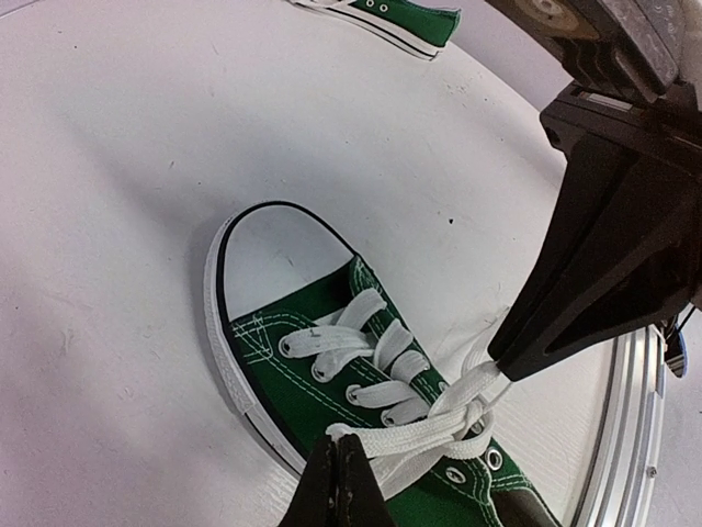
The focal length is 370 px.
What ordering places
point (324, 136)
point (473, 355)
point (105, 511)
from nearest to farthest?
point (105, 511), point (473, 355), point (324, 136)

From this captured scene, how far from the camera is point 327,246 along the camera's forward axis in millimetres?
177

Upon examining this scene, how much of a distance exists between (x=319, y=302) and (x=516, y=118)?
422 mm

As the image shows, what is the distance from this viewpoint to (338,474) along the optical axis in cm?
7.5

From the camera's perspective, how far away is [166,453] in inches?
5.57

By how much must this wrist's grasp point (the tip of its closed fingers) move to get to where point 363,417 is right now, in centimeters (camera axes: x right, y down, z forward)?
(0.9, 1.3, 4.7)

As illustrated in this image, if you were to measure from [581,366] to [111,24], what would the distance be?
0.534 meters

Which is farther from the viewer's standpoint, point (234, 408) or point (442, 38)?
point (442, 38)

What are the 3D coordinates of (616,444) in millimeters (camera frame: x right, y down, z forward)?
(227, 154, 223)

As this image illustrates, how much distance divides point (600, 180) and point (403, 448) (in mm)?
101

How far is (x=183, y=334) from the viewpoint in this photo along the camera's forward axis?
173 mm

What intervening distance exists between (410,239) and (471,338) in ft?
0.260

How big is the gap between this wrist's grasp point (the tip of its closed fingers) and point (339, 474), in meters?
0.019

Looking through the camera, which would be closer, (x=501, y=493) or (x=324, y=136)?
(x=501, y=493)

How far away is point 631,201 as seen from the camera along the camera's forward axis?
0.079 meters

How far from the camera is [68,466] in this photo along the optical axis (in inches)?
4.71

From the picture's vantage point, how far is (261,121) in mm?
265

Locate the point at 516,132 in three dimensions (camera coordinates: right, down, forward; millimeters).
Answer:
(217, -155, 413)

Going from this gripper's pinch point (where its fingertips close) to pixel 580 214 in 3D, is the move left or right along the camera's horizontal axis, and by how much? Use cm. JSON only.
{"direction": "right", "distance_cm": 7.0}

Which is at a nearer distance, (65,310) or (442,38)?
(65,310)

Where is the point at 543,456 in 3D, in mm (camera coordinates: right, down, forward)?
(139, 137, 207)

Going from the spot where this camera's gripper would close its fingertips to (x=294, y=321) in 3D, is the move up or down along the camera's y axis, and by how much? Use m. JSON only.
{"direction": "up", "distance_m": 0.025}

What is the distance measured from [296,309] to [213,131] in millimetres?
159

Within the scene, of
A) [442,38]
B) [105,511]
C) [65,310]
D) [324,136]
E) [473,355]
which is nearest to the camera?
[105,511]

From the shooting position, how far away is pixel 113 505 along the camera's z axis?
4.70 inches

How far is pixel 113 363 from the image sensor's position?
15.2 cm

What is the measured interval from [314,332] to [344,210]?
4.67 inches
